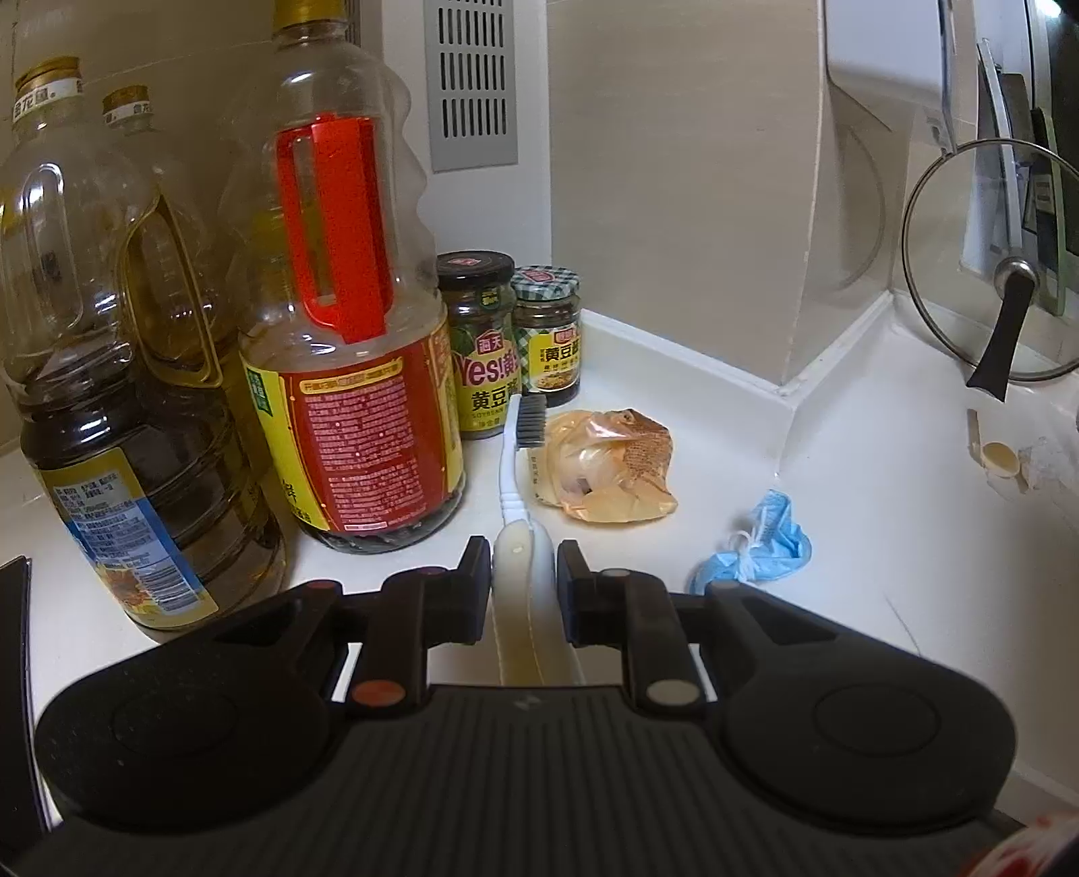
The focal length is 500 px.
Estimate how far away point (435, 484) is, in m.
0.269
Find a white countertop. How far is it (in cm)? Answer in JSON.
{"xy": [843, 473], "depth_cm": 32.2}
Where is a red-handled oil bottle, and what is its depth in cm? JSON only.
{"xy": [351, 324], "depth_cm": 20.3}
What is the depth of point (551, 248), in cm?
42.9
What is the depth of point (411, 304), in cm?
22.5
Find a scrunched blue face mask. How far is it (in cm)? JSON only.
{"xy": [756, 554], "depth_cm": 22.8}
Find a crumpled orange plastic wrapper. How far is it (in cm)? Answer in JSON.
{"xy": [607, 466], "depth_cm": 27.8}
